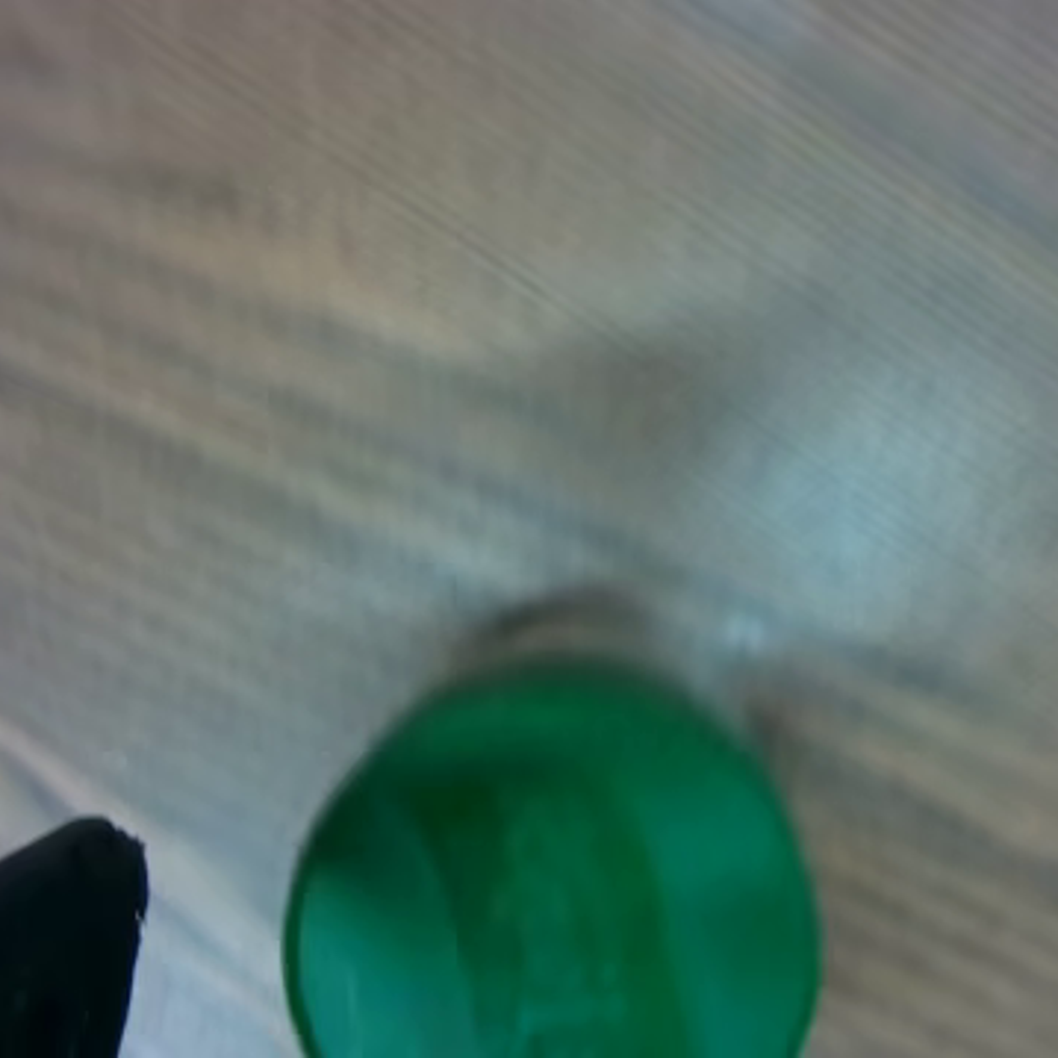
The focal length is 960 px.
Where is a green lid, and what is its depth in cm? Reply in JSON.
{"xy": [549, 909], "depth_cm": 11.2}
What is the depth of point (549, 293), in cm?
19.8
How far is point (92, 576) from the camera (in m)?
0.20
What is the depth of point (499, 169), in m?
0.20
